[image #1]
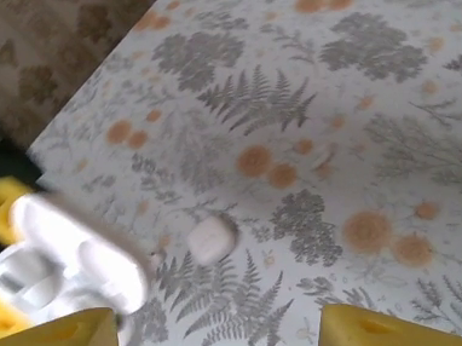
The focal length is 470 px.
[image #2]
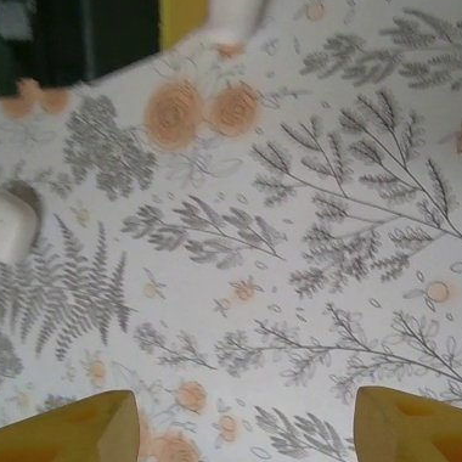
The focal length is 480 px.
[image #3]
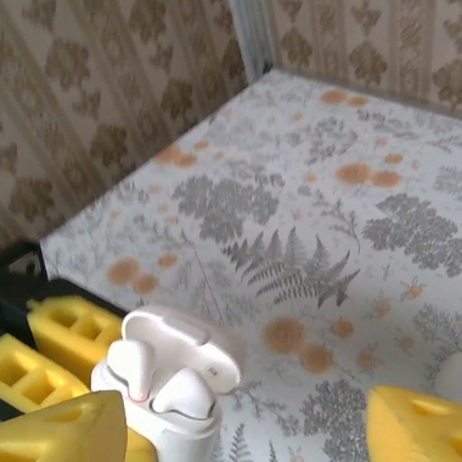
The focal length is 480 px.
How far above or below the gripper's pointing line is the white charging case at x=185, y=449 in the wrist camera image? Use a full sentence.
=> Aligning the fingers with the white charging case at x=185, y=449, as seen in the wrist camera, takes a vertical move of 51 millimeters down.
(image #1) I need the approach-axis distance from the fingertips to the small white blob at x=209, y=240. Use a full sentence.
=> Along the gripper's pointing direction, the small white blob at x=209, y=240 lies ahead of the fingertips by 313 millimeters.
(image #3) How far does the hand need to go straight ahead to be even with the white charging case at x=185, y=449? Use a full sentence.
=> The fingertips would draw even with the white charging case at x=185, y=449 after a forward move of 33 millimeters.
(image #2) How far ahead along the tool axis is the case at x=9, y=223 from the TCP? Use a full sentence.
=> Counting only the direction the gripper points, the case at x=9, y=223 is ahead of the jaw tips by 226 millimeters.
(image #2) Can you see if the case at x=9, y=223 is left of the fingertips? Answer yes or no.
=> Yes.
